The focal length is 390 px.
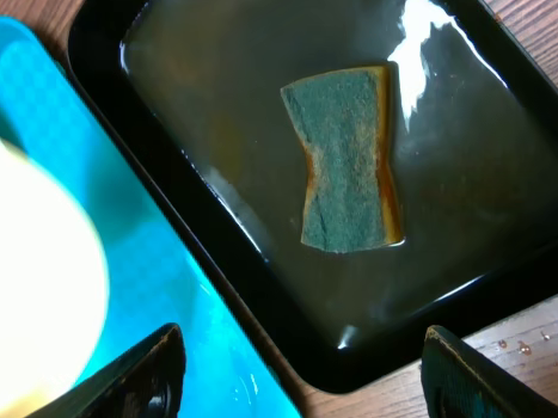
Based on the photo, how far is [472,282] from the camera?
0.677 feet

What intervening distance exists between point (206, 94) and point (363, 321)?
0.174m

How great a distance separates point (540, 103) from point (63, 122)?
32.0 centimetres

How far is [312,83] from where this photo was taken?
19.2cm

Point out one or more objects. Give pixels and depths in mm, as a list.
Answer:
- white glare (418,36): 189 mm

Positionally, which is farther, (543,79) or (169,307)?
(169,307)

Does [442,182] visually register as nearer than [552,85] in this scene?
No

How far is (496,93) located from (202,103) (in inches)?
6.67

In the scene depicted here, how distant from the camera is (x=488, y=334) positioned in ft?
0.701

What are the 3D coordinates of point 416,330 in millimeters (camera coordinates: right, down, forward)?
(80, 71, 221)

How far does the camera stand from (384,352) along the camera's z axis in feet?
0.746

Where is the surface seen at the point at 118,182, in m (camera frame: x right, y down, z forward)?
(-0.121, -0.020, 0.301)

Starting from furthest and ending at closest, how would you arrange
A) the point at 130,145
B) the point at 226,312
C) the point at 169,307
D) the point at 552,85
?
the point at 169,307 → the point at 226,312 → the point at 130,145 → the point at 552,85

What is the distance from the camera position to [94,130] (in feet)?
0.978

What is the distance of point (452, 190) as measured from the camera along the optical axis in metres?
0.200

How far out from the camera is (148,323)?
325mm

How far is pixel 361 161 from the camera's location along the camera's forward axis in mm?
196

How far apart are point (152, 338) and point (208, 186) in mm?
185
